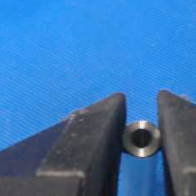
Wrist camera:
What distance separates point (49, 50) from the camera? 23.0 centimeters
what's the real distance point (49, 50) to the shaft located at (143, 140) 8.9 centimeters
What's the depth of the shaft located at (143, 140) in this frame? 15.3 centimeters
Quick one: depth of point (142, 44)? 23.1 centimeters
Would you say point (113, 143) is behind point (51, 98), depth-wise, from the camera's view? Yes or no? no
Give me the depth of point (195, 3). 24.1 centimeters
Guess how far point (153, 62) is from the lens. 22.6 centimeters
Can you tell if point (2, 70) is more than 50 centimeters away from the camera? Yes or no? no
